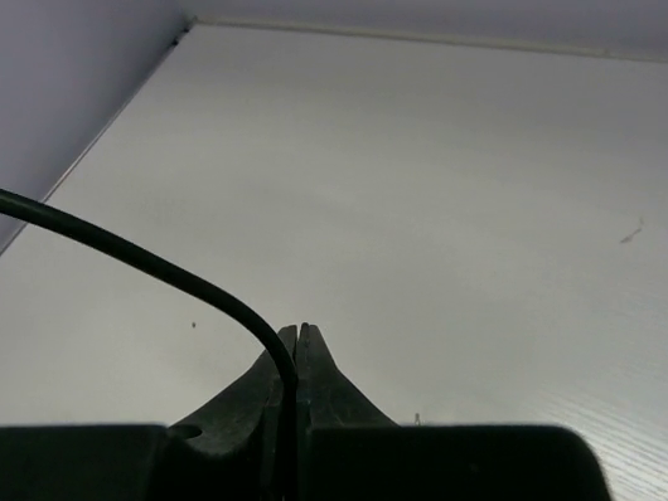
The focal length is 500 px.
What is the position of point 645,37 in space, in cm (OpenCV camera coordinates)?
(28.9, -19.7, 47.5)

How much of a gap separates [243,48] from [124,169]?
23.1 centimetres

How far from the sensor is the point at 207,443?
6.4cm

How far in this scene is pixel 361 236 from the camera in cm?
45.7

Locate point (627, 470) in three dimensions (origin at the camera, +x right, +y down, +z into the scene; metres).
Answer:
(0.179, 0.135, 0.302)

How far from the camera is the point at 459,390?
358 millimetres

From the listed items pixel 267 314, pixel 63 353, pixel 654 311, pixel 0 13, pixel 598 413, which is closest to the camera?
pixel 598 413

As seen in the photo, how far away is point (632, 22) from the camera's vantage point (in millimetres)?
471

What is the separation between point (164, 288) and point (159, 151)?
20.9 cm

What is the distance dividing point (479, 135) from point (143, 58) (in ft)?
1.835

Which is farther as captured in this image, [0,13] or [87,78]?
[87,78]

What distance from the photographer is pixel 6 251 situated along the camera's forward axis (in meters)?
0.615

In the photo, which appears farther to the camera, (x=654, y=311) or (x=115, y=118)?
(x=115, y=118)

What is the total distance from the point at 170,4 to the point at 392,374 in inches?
27.57

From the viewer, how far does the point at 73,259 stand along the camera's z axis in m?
0.565

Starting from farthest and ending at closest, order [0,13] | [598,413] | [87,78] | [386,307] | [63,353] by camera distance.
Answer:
[87,78]
[0,13]
[63,353]
[386,307]
[598,413]

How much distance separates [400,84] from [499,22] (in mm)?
122

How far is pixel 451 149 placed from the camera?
1.569ft

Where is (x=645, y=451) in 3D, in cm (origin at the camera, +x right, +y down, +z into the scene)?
(19.2, 12.4, 30.4)

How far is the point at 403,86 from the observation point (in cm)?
54.6

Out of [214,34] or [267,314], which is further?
[214,34]

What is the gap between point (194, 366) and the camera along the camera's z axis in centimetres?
43.7

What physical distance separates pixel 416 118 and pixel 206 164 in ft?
0.799
